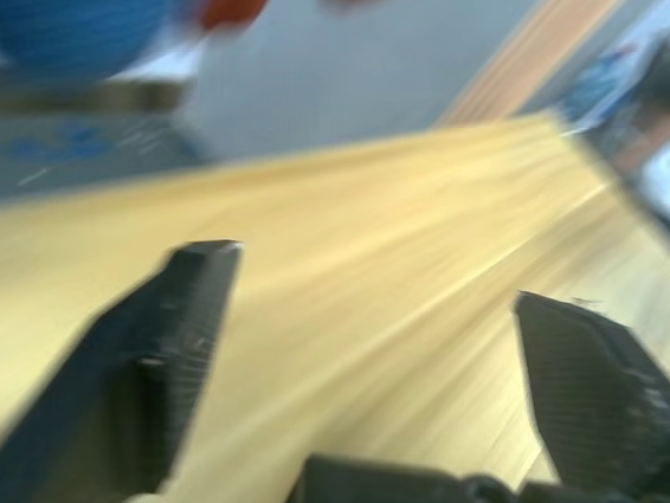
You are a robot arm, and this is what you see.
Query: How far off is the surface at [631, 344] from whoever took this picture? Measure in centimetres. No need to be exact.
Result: Around 7 centimeters.
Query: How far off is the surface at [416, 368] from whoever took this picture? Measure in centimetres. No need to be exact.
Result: Around 21 centimeters.
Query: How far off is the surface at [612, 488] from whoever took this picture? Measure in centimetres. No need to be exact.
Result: Around 7 centimeters.
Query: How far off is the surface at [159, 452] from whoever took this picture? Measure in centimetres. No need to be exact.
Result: Around 7 centimeters.
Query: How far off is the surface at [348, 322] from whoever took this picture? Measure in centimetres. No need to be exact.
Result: Around 22 centimeters.
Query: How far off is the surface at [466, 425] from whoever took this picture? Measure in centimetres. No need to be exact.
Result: Around 20 centimeters.
